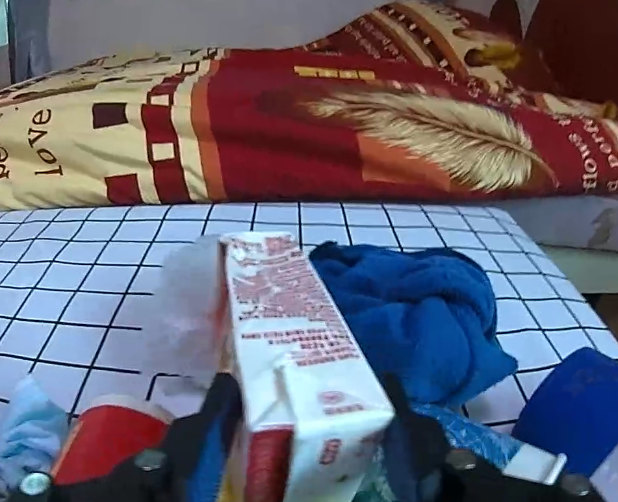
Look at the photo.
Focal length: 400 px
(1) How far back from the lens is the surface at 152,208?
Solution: 40.6 cm
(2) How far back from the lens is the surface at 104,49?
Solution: 156.5 cm
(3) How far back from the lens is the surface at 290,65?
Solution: 79.5 cm
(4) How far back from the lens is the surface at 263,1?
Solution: 157.1 cm
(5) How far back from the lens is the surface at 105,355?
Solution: 22.7 cm
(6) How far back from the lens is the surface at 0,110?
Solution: 41.4 cm
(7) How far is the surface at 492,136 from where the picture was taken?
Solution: 47.2 cm
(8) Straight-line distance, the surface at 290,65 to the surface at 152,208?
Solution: 54.3 cm
